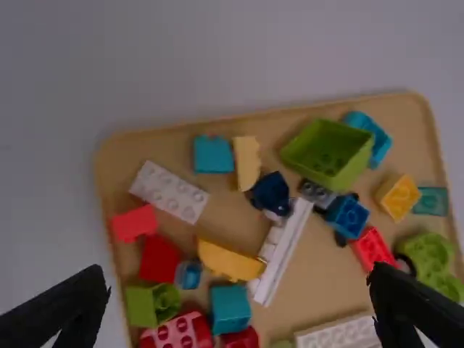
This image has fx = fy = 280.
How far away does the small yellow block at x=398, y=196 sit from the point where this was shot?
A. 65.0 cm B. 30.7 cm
B

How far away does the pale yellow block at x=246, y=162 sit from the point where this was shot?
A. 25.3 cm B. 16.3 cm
A

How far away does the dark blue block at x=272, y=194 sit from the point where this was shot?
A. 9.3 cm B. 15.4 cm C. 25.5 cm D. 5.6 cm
C

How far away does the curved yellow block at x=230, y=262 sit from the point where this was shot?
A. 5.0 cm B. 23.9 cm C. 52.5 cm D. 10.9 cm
B

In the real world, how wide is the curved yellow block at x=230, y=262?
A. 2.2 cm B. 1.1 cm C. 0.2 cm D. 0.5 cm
A

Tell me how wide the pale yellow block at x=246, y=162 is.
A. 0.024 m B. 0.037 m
A

